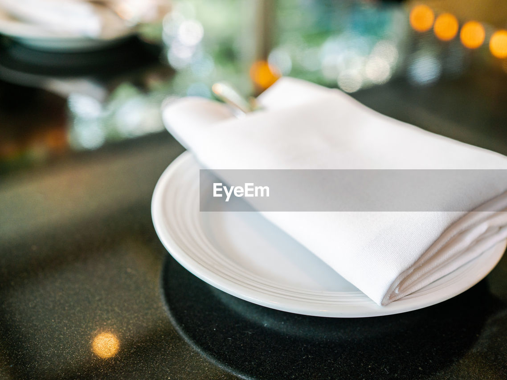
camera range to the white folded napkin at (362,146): 37.9cm
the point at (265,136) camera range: 37.5cm
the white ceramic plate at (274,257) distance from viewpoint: 35.4cm
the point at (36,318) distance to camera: 32.8cm
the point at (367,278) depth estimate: 30.6cm
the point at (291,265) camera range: 34.9cm
